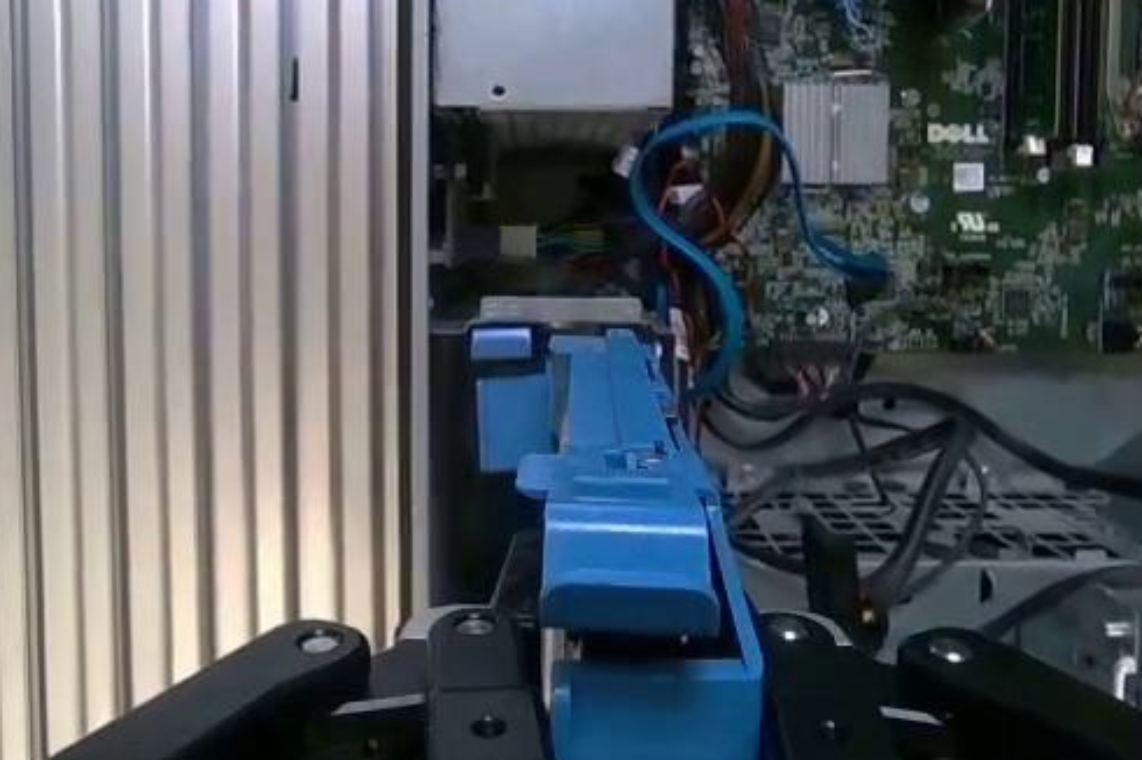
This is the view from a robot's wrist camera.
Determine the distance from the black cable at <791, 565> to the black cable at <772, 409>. approx 8.3 cm
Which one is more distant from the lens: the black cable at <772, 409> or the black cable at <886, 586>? The black cable at <772, 409> is the more distant one.
